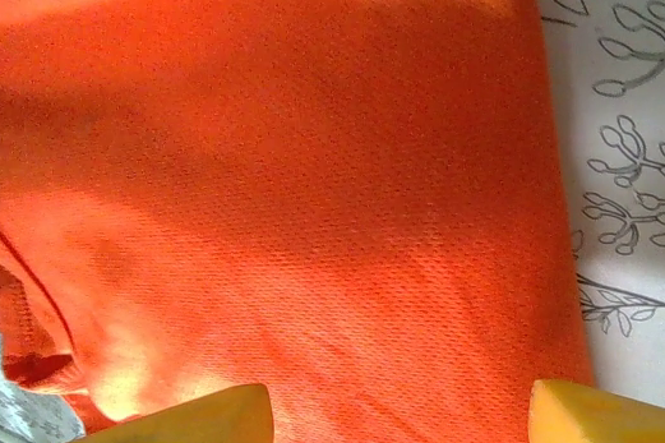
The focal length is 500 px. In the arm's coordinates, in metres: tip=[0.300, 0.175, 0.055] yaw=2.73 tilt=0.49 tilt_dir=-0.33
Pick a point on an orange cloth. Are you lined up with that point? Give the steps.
Orange cloth: at (271, 166)
Where the gripper would land: (446, 337)
Error right in the picture ≈ -0.045 m
Error up in the picture ≈ 0.033 m
Picture right, in the arm's axes = (cos(yaw), sin(yaw)) = (cos(2.73), sin(2.73)) = (-0.916, 0.400)
Picture up, in the arm's axes = (-sin(yaw), cos(yaw)) = (-0.400, -0.916)
Move = error right × picture right + error up × picture up = -0.045 × (-0.916, 0.400) + 0.033 × (-0.400, -0.916) = (0.028, -0.048) m
Goal = tip + move = (0.300, 0.175) + (0.028, -0.048) = (0.328, 0.127) m
Distance to move = √(0.028² + (-0.048)²) = 0.056 m
Lined up (within 0.02 m)? 0.056 ≥ 0.02, so no
